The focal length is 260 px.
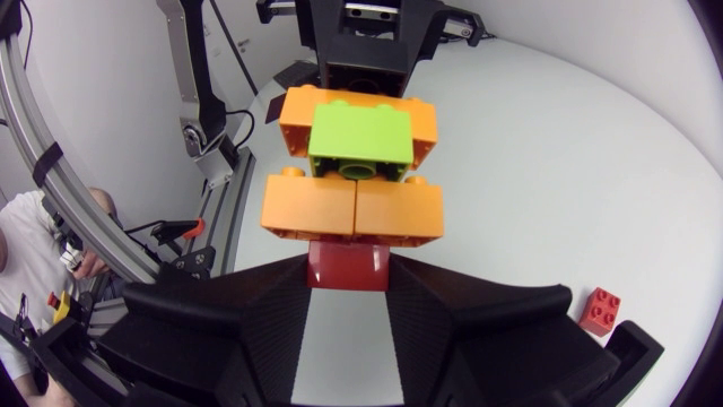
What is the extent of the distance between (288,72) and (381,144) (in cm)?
119.7

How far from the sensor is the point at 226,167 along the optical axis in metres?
0.420

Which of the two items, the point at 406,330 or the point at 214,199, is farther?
the point at 214,199

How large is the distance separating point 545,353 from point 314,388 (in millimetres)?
211

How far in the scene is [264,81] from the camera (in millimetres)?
2591

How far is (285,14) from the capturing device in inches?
5.90

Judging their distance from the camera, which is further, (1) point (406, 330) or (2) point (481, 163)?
(2) point (481, 163)

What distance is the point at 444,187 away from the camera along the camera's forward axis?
29.9 centimetres

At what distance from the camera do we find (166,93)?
1.533m

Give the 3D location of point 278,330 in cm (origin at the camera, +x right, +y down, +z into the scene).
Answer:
(-1.9, 3.7, 5.9)

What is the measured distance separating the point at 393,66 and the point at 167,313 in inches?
3.98

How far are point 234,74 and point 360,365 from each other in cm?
300.7

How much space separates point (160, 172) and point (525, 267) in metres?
1.853

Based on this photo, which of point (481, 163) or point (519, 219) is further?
point (481, 163)

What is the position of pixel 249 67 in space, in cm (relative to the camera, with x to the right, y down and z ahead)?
(-113.5, -136.5, 245.5)

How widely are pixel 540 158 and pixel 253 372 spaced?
1.202 ft

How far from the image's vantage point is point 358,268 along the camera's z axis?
0.330ft

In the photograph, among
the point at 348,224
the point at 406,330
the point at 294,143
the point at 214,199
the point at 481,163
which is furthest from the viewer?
the point at 214,199

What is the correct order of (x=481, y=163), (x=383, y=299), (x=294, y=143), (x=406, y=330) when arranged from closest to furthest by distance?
(x=406, y=330), (x=294, y=143), (x=383, y=299), (x=481, y=163)

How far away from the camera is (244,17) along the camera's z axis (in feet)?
6.818

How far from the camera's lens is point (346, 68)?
89 millimetres

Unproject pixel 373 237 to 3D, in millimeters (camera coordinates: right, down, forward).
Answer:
(8, 18, 97)

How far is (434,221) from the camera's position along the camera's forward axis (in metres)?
0.088
